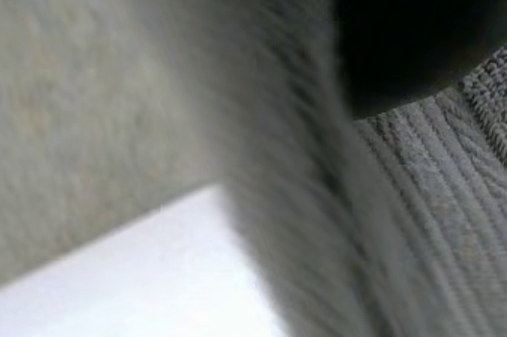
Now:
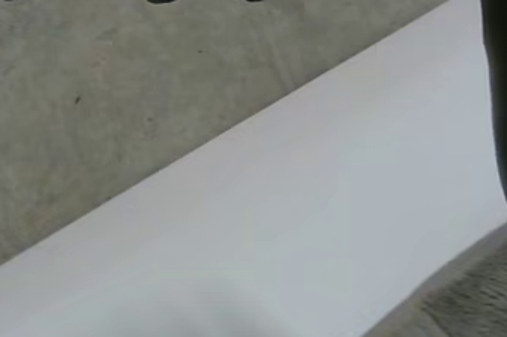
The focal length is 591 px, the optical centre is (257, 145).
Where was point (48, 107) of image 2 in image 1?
[113, 125]
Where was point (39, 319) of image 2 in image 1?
[95, 310]
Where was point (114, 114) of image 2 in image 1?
[168, 135]
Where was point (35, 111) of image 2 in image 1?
[101, 128]
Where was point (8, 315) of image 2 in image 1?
[69, 303]
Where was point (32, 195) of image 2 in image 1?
[92, 200]
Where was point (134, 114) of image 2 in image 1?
[185, 136]
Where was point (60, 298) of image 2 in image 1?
[113, 294]
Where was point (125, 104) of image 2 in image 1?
[178, 126]
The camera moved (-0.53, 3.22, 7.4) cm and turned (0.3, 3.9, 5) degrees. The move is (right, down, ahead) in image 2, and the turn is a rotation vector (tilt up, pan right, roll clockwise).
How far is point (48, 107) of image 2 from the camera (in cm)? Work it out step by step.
In image 1: (113, 125)
Lens distortion: small
Without the rotation = (113, 125) rotated by (-0.3, -3.9, -5) degrees = (69, 142)
Parallax in y = 142 − 107 = 35 px
Pixels from centre = 142 − 145 = -3 px
Depth = (focal length × move down − pixels from centre × move ahead) / parallax = (591 × 3.22 − (-3) × 7.4) / 35 = (1903.02 − (-22.2)) / 35 = 1925.22 / 35 = 55.0 cm
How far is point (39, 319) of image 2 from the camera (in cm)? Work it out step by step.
In image 1: (95, 310)
Lens distortion: small
Without the rotation = (95, 310) rotated by (-0.3, -3.9, -5) degrees = (66, 332)
Parallax in x = 66 − 39 = 27 px
Pixels from centre = 66 − 257 = -191 px
Depth = (focal length × move right − pixels from centre × move ahead) / parallax = (591 × (-0.53) − (-191) × 7.4) / 27 = (-313.23 − (-1413.4)) / 27 = 1100.17 / 27 = 40.7 cm
